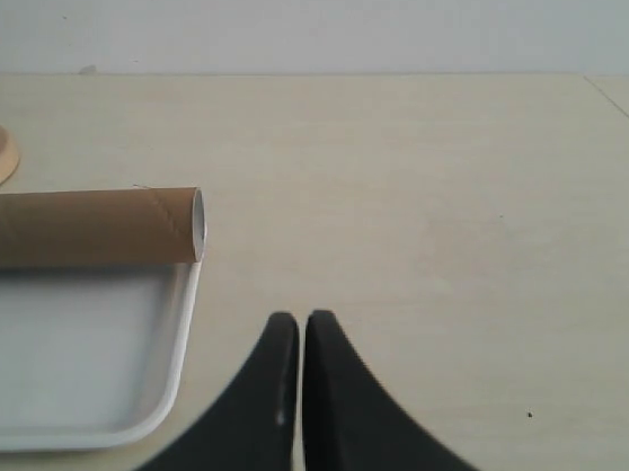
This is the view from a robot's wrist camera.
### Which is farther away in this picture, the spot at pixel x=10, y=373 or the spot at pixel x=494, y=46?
The spot at pixel x=494, y=46

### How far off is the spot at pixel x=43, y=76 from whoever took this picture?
0.640 m

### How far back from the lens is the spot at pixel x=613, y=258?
0.410 m

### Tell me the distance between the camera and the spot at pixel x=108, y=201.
0.349 m

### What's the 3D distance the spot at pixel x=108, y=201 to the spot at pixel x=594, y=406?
0.307 m

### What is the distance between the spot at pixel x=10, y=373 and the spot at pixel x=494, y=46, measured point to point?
0.580 m

